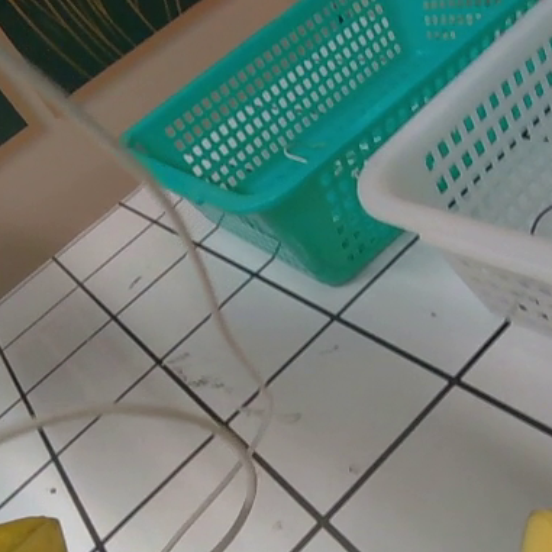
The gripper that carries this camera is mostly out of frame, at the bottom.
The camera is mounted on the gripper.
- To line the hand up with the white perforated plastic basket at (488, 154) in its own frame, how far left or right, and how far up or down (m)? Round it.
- 0.11 m to the right, 0.02 m up.
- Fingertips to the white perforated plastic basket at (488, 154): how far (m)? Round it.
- 0.27 m.
